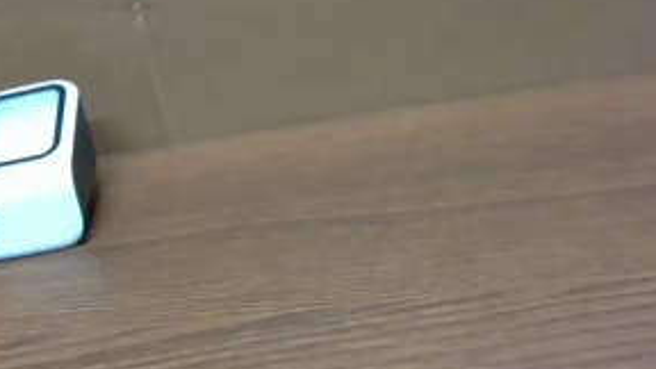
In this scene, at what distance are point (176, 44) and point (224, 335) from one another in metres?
0.300

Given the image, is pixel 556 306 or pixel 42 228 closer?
pixel 556 306

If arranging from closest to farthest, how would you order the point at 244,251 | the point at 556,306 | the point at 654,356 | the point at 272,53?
the point at 654,356
the point at 556,306
the point at 244,251
the point at 272,53

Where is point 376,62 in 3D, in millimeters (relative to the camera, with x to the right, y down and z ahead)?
(37, -101, 626)

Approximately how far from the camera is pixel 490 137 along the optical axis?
22.45 inches

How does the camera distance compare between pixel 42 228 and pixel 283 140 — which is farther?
pixel 283 140

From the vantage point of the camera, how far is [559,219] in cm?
46.2

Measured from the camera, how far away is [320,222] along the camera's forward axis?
500 mm

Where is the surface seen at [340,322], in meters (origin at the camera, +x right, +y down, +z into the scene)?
(0.005, 0.074, 0.405)

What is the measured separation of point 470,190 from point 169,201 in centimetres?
21.7

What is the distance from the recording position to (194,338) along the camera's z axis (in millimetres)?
408

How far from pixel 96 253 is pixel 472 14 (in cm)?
34.6

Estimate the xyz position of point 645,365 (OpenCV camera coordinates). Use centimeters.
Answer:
(13.6, 7.9, 35.3)

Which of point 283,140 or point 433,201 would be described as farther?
point 283,140

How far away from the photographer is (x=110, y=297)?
453 mm

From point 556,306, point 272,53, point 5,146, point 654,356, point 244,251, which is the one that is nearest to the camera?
point 654,356

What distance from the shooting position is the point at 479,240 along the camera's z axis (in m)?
0.456

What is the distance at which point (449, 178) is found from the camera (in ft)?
1.719

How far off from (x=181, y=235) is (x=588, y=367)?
271 mm

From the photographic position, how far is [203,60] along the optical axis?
0.623 metres

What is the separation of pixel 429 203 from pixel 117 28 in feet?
0.995

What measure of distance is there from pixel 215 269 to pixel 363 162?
154 mm

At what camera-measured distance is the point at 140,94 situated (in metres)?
0.637
